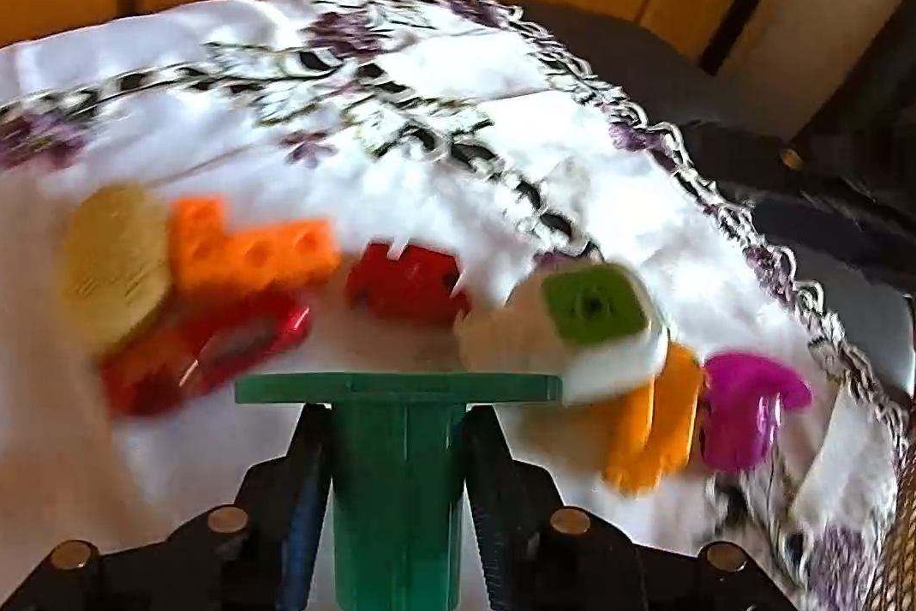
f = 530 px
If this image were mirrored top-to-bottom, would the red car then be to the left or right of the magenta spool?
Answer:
left
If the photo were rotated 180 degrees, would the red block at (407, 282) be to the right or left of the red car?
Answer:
left
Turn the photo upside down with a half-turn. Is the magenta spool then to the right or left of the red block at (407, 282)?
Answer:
left
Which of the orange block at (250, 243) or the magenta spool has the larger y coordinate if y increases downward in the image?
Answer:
the magenta spool
